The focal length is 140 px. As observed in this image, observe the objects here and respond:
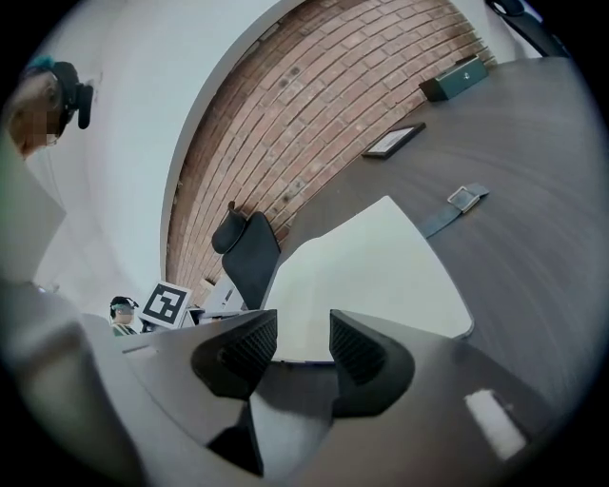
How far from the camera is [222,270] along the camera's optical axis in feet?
3.728

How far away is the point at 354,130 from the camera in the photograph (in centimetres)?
48.1

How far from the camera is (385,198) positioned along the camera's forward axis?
213 mm

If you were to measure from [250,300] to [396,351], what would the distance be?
2.816ft

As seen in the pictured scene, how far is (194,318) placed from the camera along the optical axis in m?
0.160

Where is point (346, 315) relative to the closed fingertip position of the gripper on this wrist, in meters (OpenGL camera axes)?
(0.035, 0.006, 0.023)

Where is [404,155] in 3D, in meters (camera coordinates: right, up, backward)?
(0.220, 0.185, -0.245)

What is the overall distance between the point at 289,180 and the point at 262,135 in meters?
0.240

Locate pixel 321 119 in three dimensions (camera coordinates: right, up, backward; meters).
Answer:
(0.071, 0.493, -0.475)

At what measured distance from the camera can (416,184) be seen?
0.173m

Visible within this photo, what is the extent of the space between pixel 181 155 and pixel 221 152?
8.76 inches

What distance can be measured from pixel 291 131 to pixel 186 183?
2.291ft

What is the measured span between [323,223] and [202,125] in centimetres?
78.4

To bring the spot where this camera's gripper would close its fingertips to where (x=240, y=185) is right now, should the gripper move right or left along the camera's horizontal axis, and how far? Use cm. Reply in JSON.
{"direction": "left", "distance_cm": 32.4}

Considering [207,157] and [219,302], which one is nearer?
[207,157]

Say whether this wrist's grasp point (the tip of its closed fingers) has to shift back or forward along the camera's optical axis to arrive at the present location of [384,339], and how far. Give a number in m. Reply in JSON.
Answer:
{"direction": "back", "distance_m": 0.055}

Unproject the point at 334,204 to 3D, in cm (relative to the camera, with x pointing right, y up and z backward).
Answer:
(8.6, 10.3, -38.5)

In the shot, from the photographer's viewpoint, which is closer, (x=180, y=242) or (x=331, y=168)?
(x=331, y=168)

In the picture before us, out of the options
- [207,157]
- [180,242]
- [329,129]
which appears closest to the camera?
[329,129]

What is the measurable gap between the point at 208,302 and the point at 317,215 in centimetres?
82.5

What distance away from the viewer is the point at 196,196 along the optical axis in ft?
2.464

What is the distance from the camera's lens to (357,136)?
0.493 m

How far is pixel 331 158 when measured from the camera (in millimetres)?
561

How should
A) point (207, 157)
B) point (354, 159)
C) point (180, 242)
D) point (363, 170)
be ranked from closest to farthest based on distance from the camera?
point (363, 170), point (354, 159), point (207, 157), point (180, 242)

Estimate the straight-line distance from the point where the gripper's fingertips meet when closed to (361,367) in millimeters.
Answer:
63

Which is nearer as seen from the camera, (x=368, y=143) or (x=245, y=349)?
(x=245, y=349)

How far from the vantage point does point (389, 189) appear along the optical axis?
22.1 cm
